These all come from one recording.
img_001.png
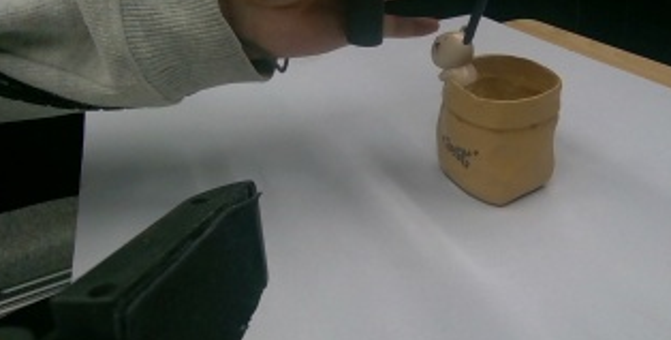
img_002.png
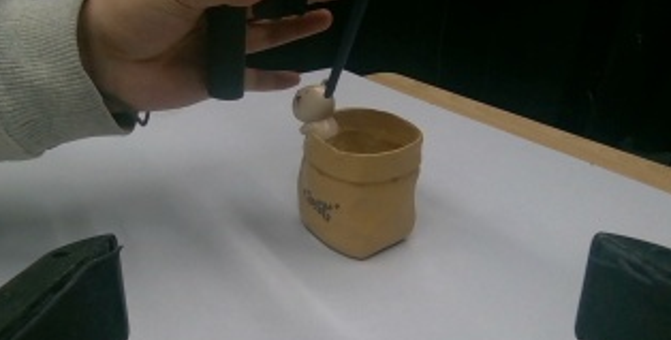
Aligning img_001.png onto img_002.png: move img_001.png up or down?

down

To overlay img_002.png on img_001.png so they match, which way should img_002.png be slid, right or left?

right

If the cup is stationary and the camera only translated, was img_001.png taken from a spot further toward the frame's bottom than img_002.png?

yes

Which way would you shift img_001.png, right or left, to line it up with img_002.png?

left

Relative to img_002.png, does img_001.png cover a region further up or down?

down

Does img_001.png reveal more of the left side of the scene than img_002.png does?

yes

